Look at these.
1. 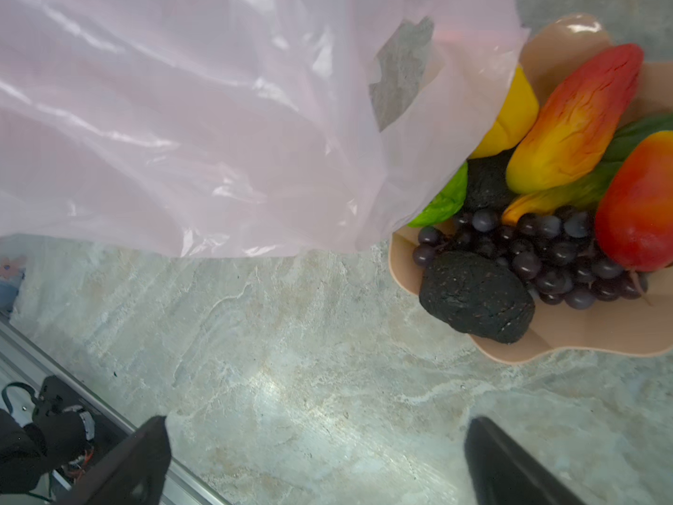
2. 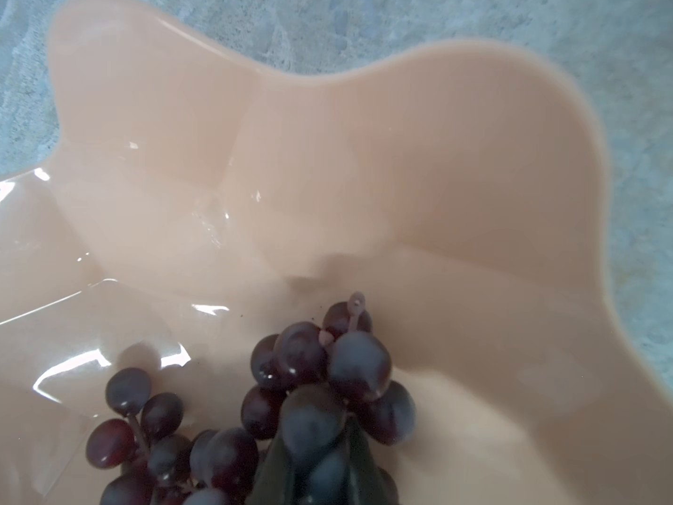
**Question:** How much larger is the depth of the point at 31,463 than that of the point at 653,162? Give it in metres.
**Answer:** Roughly 0.026 m.

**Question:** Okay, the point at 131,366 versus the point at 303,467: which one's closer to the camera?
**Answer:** The point at 303,467.

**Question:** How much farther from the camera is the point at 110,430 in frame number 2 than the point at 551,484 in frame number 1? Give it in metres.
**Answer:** 0.065 m.

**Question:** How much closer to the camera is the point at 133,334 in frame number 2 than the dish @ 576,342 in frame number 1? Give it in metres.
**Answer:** 0.111 m.

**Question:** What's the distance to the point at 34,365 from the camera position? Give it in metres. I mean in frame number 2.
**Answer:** Roughly 0.136 m.

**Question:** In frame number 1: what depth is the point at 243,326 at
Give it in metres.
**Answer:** Roughly 0.388 m.

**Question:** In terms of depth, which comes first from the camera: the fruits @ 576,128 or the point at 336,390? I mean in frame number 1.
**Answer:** The fruits @ 576,128.

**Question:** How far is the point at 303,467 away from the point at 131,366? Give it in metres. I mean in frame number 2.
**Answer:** Roughly 0.105 m.

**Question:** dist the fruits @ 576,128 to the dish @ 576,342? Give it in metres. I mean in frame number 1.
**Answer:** Roughly 0.147 m.

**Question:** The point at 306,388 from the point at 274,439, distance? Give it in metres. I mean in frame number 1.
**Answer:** Roughly 0.068 m.

